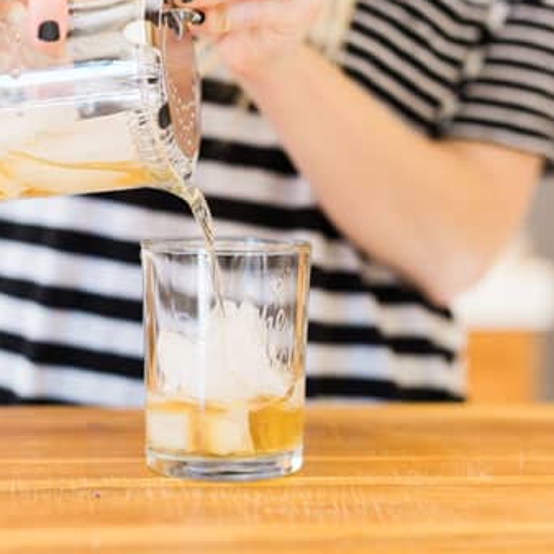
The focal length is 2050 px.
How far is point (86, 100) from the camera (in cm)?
79.0
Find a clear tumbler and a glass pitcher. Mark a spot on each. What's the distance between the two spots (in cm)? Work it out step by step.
Clear tumbler: pixel (225, 358), depth ≈ 80.8 cm
Glass pitcher: pixel (25, 107), depth ≈ 79.3 cm
Offset in the image plane ≈ 12.5 cm
Depth offset = 80.8 - 79.3 = 1.5 cm
Total distance = sqrt(offset in the image plane^2 + depth offset^2) = sqrt(12.5^2 + 1.5^2) = 12.6 cm
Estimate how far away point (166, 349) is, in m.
0.821
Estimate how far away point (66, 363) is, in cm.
102.0
